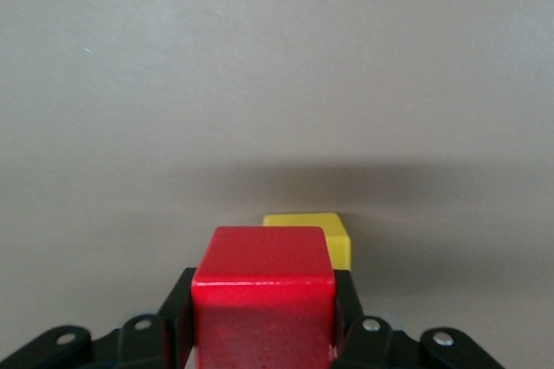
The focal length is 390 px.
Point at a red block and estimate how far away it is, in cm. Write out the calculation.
Position in the image: (264, 304)
Edge pixels: (192, 303), (334, 303)
Apparent size = 334 - 192 = 142 px
Real size ~ 4.8 cm
Distance from the camera = focal length * real size / apparent size = 390 * 4.8 / 142 = 13.2 cm
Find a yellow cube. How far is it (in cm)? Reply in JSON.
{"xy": [338, 245], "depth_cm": 22.6}
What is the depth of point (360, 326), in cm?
11.4
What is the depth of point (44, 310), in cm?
27.3
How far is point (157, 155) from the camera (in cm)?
26.3
